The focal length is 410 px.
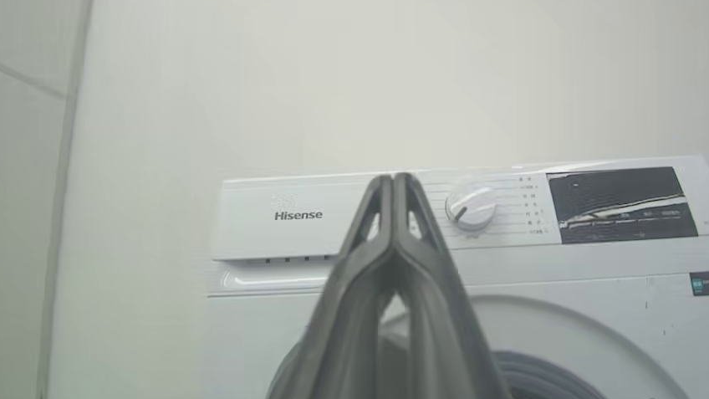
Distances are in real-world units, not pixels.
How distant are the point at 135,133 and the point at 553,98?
104.5cm

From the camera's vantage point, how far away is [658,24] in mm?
853

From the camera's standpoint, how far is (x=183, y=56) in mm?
1064

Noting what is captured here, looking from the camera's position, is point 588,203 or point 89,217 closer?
point 588,203

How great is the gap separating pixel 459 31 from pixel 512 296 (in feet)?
2.678

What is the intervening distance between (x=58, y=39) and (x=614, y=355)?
1.269 meters

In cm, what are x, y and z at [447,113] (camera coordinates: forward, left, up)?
(101.6, -23.5, 21.9)

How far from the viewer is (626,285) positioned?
1.389 ft

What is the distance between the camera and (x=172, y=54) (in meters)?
1.067

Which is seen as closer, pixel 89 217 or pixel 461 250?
pixel 461 250

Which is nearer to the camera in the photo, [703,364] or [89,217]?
[703,364]

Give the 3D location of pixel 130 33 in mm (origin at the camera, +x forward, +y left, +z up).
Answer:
(1081, 579, 428)

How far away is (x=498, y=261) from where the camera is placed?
1.455ft

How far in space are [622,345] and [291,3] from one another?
3.391 feet

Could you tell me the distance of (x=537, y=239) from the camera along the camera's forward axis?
44.3 centimetres

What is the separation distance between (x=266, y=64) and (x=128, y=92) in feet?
1.150

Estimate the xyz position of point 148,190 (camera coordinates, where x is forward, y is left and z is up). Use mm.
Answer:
(1053, 497, 25)

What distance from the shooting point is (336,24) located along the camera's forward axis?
104.8 cm

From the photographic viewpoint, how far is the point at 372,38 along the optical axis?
1041mm

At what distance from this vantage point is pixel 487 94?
1005 mm

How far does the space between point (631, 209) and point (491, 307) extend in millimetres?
197
